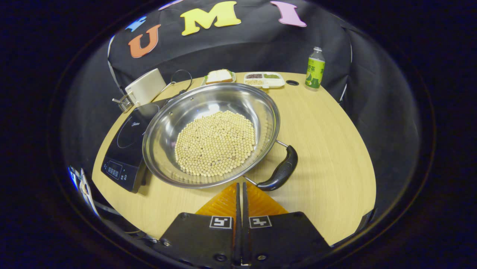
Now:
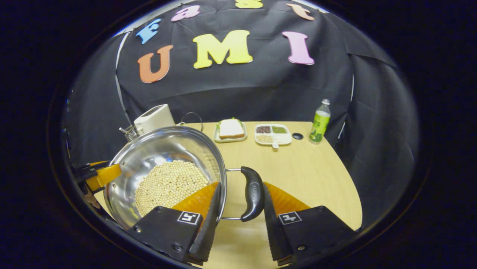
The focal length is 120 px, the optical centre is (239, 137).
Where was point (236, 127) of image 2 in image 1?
[225, 75]
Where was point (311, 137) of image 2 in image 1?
[307, 83]
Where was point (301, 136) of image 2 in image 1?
[296, 83]
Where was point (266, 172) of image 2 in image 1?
hidden
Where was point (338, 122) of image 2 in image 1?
[338, 82]
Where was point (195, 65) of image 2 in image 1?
[183, 33]
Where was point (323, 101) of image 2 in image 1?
[315, 48]
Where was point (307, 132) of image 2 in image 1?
[303, 80]
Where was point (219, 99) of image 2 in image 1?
[209, 58]
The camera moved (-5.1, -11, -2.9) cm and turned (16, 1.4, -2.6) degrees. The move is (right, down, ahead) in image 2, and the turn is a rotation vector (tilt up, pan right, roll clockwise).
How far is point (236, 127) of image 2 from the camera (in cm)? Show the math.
Match in image 1: (225, 75)
Lens distortion: too large to triangulate
Depth: about 55.2 cm
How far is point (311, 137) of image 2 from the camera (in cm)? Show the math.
Match in image 1: (307, 83)
Lens distortion: too large to triangulate
Depth: about 44.6 cm
